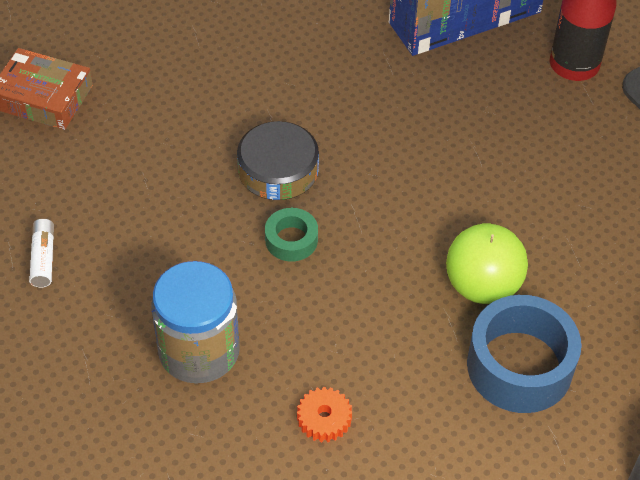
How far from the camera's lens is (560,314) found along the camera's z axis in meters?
1.24

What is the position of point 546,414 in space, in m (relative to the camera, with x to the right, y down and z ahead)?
(0.211, 0.162, 1.228)

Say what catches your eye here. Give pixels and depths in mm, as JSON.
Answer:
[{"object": "gear", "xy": [328, 423], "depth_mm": 1204}, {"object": "box", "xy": [43, 88], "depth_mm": 1421}]

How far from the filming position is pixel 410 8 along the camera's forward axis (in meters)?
1.46

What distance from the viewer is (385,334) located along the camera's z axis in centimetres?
127.7

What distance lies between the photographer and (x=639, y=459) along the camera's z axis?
1.14m

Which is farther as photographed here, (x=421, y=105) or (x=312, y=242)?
(x=421, y=105)

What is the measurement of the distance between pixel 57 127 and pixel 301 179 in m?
0.28

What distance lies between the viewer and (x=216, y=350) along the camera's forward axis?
1200mm

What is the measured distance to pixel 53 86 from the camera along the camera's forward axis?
142.3cm

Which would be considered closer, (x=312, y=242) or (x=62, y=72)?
(x=312, y=242)

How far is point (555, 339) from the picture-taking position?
1253mm

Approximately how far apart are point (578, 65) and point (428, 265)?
31.1 centimetres

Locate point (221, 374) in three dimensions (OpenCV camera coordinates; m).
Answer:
(-0.092, 0.126, 1.237)

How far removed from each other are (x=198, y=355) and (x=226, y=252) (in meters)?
0.17

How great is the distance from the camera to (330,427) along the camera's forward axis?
3.941 ft

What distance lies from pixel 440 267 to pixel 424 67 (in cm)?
27.6

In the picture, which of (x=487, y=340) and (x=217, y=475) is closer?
(x=217, y=475)
